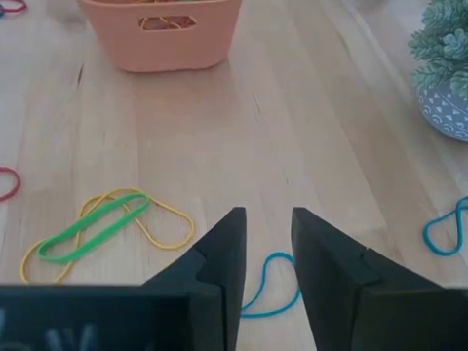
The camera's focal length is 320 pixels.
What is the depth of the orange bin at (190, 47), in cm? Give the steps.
Actual size ≈ 11.8 cm
Opposite edges: (97, 36), (232, 36)
Size in the image = 232 - 97 = 135 px
Distance from the camera = focal length * actual size / size in the image = 320 * 11.8 / 135 = 28.0 cm
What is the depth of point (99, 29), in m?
0.260
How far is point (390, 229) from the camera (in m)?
0.250
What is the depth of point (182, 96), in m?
0.304
